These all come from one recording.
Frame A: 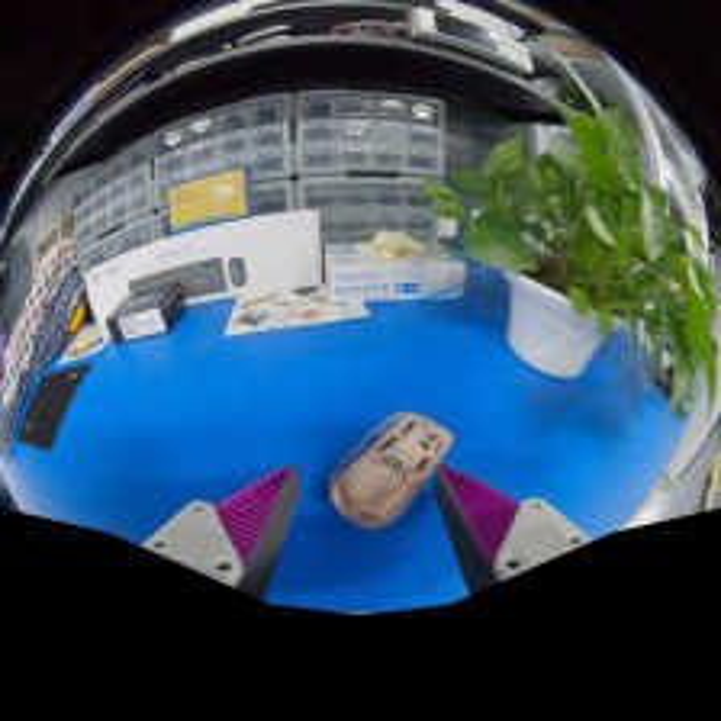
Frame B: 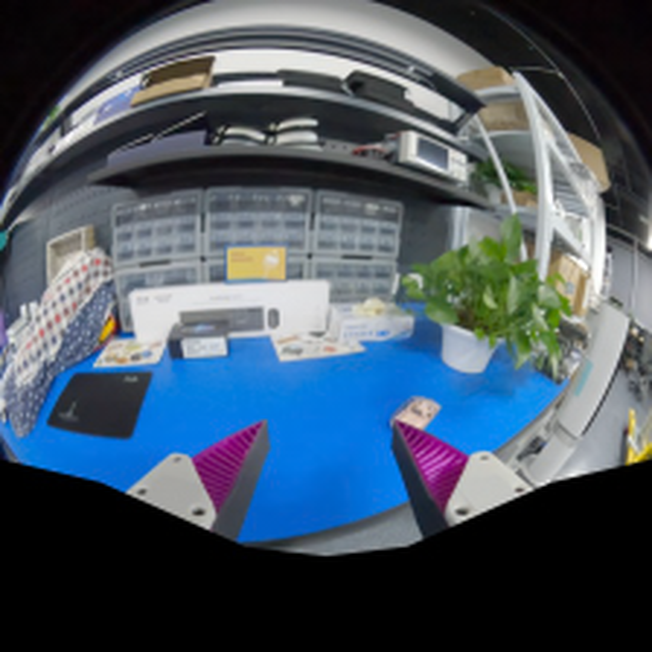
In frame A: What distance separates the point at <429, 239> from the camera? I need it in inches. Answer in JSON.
{"estimate_in": 21.3}

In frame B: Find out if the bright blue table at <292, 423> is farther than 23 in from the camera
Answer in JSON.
{"estimate": false}

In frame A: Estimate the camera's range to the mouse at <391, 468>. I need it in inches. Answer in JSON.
{"estimate_in": 7.5}

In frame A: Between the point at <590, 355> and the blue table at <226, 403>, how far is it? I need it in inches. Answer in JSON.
{"estimate_in": 16.7}

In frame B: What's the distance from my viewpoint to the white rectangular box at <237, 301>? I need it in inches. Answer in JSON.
{"estimate_in": 23.7}

